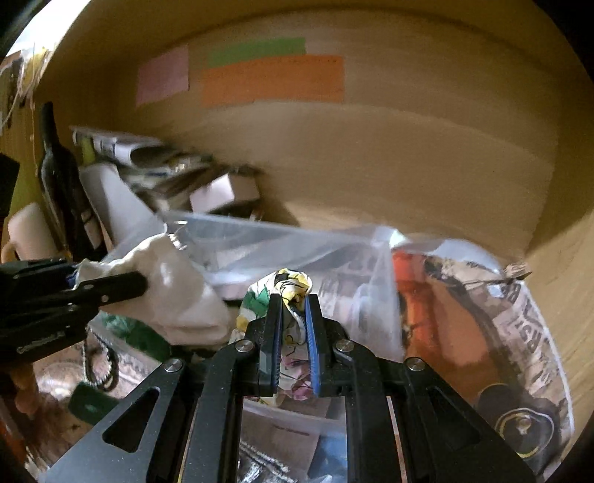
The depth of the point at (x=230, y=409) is 1.9 inches.
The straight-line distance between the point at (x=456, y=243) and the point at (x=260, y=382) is 12.1 inches.
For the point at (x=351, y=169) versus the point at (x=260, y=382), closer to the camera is the point at (x=260, y=382).
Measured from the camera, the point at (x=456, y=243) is 10.0 inches away.
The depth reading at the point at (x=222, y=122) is 11.4 inches.
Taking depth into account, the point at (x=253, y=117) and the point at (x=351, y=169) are 5.8 inches apart.
